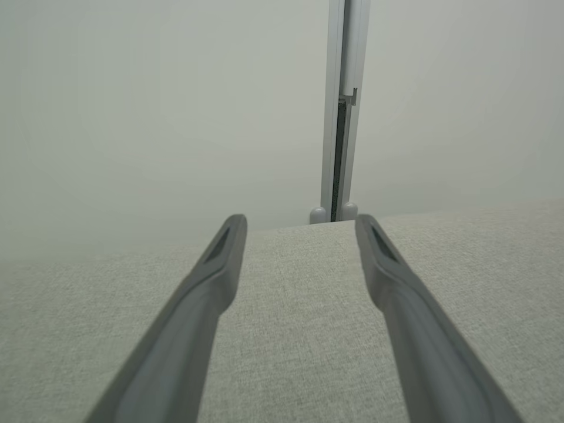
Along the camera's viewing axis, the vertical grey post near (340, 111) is 0.606 meters out.
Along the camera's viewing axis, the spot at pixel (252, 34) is 0.497 meters out.
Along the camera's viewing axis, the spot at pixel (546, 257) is 0.261 meters out.
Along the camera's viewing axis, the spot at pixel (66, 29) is 0.456 meters out.
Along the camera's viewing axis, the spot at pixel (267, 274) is 0.266 meters out.
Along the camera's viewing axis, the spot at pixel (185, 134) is 0.555 meters out.
